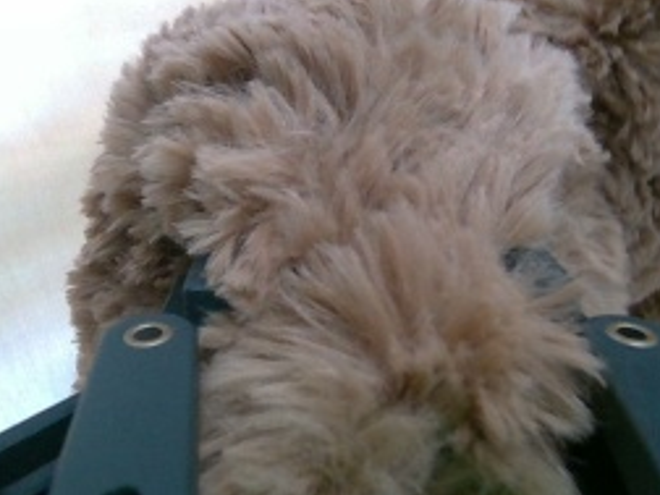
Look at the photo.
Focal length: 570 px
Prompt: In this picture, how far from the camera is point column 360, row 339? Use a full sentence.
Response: The range from the camera to point column 360, row 339 is 76 mm.

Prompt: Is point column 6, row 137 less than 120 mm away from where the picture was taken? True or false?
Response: false

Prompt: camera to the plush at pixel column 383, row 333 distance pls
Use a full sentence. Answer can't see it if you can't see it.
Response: The camera sees the plush at pixel column 383, row 333 at a depth of 74 mm.

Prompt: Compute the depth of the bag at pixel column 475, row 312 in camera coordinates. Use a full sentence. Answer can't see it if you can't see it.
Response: can't see it

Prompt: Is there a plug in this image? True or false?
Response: false

